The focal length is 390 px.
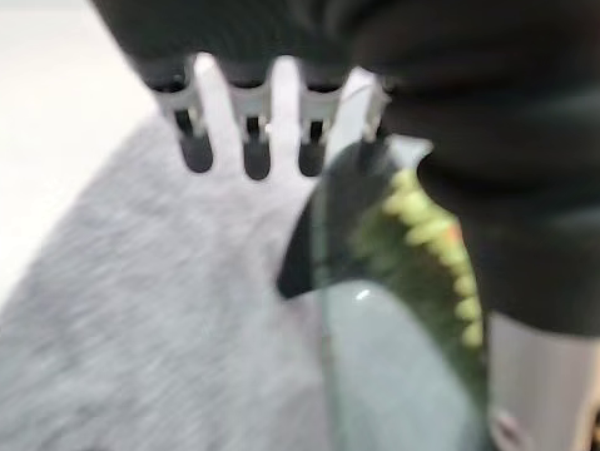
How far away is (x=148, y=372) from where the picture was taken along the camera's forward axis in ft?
1.906

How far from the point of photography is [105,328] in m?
0.591

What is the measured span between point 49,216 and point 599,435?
2.482ft

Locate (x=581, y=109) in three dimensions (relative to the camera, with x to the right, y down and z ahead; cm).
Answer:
(2.8, -1.1, 4.1)

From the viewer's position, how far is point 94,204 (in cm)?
69.2

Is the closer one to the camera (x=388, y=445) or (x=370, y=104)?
(x=370, y=104)

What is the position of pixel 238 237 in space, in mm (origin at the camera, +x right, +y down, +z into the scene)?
(-121, 24, 770)

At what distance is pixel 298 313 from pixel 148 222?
324mm

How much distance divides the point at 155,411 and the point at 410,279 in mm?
425

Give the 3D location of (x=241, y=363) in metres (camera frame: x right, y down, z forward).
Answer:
(-0.099, 0.233, 0.642)

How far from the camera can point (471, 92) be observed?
0.166ft

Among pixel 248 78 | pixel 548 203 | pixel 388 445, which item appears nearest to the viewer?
pixel 548 203

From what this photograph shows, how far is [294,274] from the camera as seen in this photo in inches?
27.06

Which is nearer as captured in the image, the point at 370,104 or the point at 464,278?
the point at 370,104

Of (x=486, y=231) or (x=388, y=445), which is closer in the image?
(x=486, y=231)

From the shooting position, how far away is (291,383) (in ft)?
2.153

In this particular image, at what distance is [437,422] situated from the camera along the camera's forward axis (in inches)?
11.71

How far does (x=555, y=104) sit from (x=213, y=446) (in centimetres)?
63.9

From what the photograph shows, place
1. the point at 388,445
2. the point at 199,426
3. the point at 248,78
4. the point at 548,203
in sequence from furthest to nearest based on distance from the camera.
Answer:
the point at 199,426 > the point at 388,445 > the point at 248,78 > the point at 548,203

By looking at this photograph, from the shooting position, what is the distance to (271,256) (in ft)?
2.548

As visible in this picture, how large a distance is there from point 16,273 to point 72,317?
0.108 metres

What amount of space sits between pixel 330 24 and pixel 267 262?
71.1cm

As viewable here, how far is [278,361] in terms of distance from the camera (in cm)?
66.9
